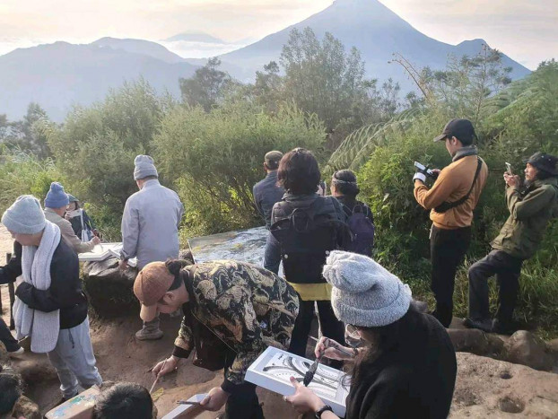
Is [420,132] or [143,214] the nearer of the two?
[143,214]

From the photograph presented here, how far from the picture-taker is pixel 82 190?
8.41 metres

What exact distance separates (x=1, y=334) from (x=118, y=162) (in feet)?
14.9

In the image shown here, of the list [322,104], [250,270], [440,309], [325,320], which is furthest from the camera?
[322,104]

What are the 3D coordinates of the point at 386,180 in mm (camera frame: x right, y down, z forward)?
(1360, -364, 5336)

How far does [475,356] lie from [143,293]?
2.70 meters

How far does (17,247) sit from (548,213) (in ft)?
14.8

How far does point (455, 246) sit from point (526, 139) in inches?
87.4

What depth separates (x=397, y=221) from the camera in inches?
208

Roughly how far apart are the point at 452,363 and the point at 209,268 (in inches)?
52.2

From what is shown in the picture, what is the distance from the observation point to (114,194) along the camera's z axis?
839cm

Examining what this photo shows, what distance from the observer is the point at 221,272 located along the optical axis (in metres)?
2.33

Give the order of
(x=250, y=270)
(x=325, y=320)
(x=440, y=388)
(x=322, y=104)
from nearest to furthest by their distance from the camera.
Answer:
(x=440, y=388), (x=250, y=270), (x=325, y=320), (x=322, y=104)

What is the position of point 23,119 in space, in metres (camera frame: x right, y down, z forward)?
(-25.58, -8.99, 42.16)

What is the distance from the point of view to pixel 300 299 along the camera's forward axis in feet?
10.6

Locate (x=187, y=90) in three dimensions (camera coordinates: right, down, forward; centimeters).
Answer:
(-842, -1103, 3888)

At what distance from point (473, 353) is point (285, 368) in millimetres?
2319

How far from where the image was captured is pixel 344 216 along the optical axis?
10.3 feet

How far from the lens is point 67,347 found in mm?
3363

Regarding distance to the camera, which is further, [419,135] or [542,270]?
[419,135]

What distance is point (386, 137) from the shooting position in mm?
6328

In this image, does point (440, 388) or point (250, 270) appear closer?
point (440, 388)

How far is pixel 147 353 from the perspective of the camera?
464cm
